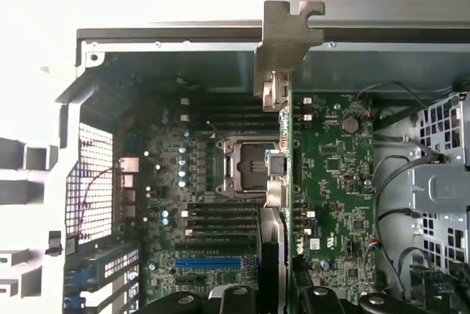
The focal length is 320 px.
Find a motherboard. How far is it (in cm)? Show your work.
Pixel: (213, 148)
Endpoints: (145, 197), (371, 197)
Size in pixels = 371 - 145 = 226 px
Real size ≈ 27.5 cm
Distance from the camera = focal length × real size / size in pixels = 320 × 27.5 / 226 = 38.9 cm
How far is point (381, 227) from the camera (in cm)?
40.1
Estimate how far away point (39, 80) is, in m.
0.422
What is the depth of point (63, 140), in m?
0.261
